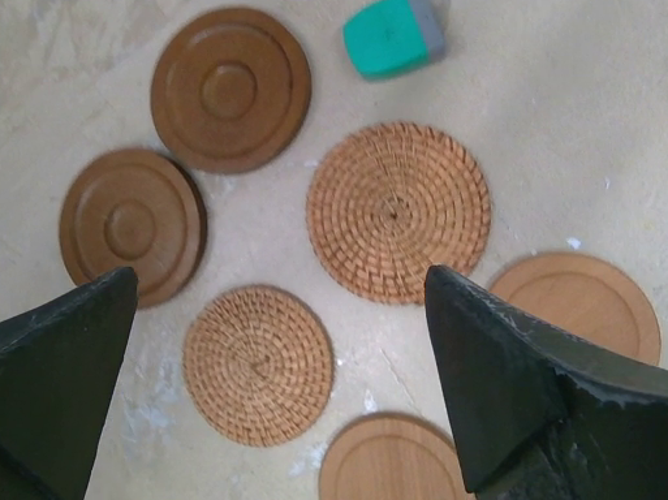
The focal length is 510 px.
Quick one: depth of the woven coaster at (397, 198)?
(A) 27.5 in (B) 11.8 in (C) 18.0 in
B
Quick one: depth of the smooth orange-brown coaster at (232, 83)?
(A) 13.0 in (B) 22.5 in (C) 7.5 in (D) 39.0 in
A
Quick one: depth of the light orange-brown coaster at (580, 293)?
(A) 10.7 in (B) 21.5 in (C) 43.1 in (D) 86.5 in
A
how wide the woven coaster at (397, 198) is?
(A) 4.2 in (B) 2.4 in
A
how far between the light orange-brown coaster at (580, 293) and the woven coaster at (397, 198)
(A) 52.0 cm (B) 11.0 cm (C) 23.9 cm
B
